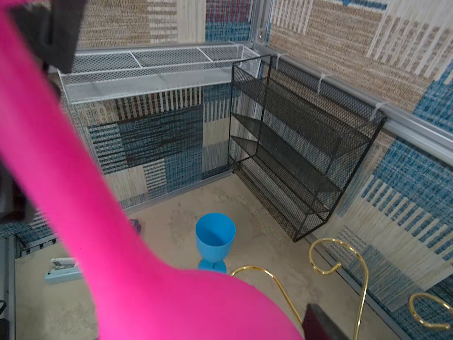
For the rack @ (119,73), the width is 0.098 m.
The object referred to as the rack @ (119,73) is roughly 0.449 m long.
